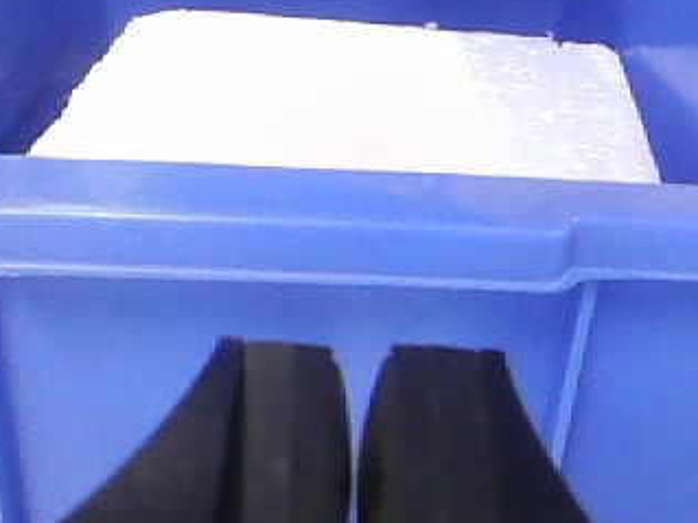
The distance from the camera to the white foam slab seen at <353, 99> comes out to 19.0 inches.
The distance from the camera to the spot at <397, 320> comes out to 9.6 inches.
The distance from the camera to the spot at <171, 521> comes out to 3.2 inches.
The distance from the camera to the spot at <421, 101> comes out to 19.0 inches.
The distance from the camera to the spot at <609, 329> comes out to 9.9 inches.
The distance from the camera to the spot at <427, 254> comes out to 8.4 inches.
